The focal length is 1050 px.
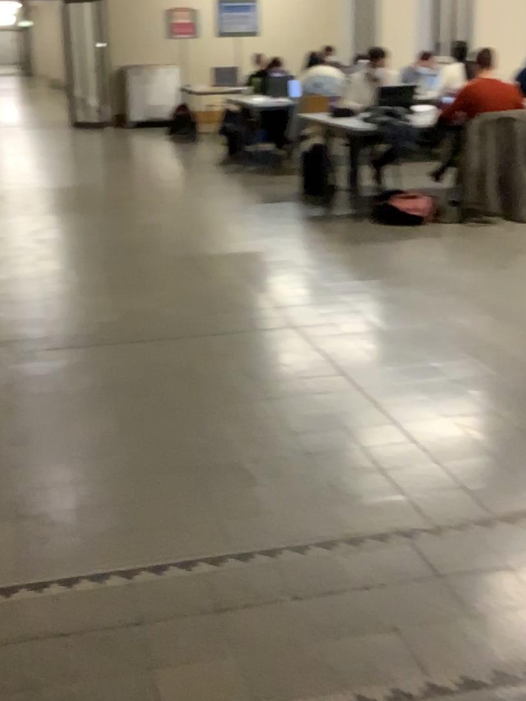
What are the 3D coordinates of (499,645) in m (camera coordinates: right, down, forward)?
(0.56, 0.70, 2.52)

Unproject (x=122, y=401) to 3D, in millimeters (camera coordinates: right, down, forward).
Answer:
(-556, 201, 4158)

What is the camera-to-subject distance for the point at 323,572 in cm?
287

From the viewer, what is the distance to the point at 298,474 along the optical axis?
3.49 metres

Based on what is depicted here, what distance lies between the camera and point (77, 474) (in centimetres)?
349

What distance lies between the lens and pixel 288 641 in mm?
2541

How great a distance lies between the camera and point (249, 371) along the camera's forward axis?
14.8 feet

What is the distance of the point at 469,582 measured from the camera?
9.18 ft

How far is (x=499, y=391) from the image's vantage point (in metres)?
4.23

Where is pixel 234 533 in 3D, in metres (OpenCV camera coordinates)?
(-0.08, 0.54, 3.10)

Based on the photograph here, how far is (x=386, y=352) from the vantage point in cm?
475

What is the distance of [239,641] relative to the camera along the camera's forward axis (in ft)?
8.35
